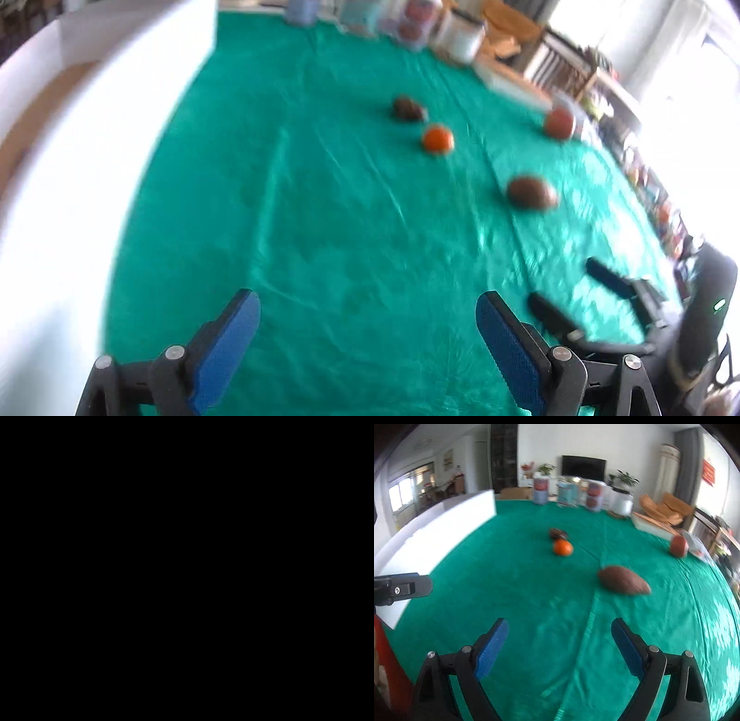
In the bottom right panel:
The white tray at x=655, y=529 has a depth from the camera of 37 centimeters.
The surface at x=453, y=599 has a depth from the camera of 17 centimeters.
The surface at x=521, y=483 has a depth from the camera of 239 centimeters.
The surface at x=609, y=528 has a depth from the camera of 35 centimeters.
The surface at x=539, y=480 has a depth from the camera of 43 centimeters.
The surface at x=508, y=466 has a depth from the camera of 216 centimeters.
